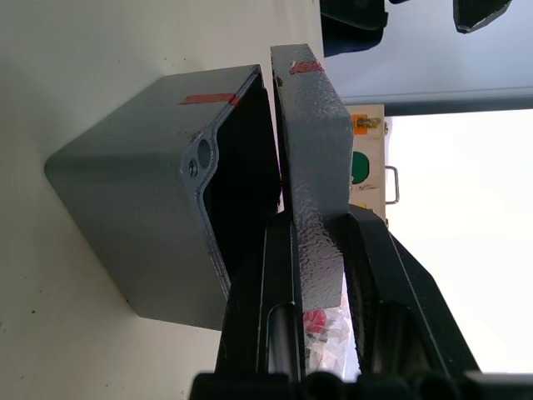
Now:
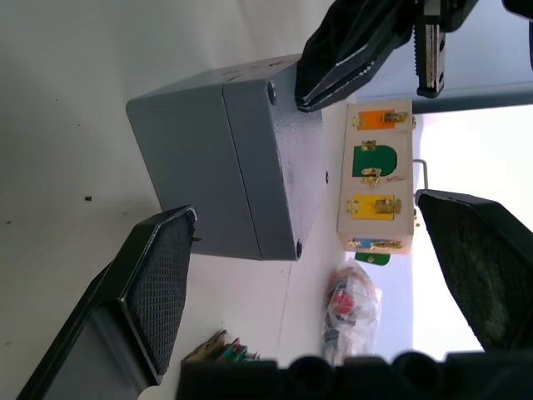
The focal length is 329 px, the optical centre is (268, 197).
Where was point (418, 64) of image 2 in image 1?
moved
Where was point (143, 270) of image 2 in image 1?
on the gripper
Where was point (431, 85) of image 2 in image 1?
moved
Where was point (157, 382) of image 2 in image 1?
on the gripper
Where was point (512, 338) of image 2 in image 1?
on the gripper
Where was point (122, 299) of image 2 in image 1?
on the gripper
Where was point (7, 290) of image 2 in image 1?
out of view
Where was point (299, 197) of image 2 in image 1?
hidden
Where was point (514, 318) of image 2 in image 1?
on the gripper
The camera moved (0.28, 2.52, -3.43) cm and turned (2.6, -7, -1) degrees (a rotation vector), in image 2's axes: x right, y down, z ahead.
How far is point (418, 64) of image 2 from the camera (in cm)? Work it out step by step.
Same point in image 1: it moved, so can't triangulate
Depth by eye ≈ 16.0 cm
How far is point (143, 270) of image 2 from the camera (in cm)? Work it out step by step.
Same point in image 1: it moves with the camera, so can't triangulate
Depth by eye ≈ 6.5 cm
